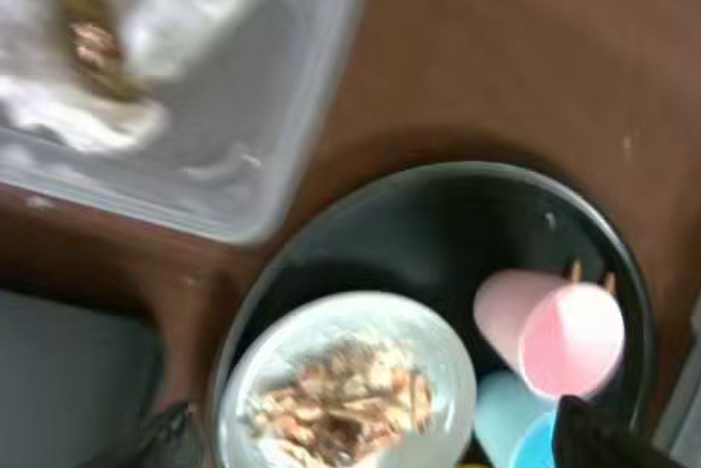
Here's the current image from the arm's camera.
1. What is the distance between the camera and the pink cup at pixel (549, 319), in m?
0.304 meters
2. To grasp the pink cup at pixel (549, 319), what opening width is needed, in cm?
10.2 centimeters
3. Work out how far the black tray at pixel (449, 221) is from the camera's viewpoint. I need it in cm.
36.5 centimeters
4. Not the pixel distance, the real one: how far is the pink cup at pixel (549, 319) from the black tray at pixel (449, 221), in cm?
10.4 centimeters
